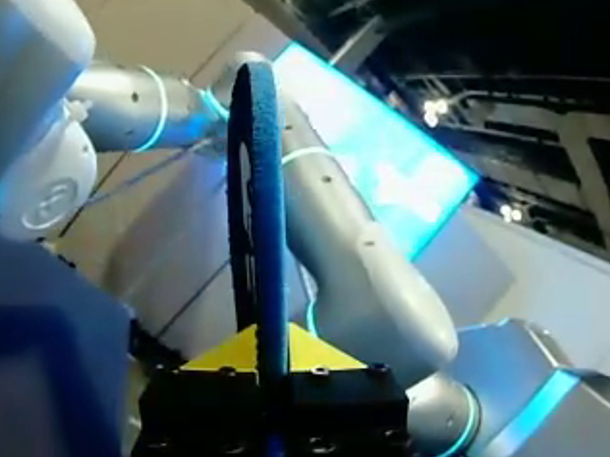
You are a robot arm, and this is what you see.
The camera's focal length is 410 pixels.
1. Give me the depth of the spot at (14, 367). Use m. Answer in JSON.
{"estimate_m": 0.54}
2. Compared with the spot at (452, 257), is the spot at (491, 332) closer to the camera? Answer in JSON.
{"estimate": true}
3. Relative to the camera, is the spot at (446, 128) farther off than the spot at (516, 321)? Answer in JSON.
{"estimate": true}
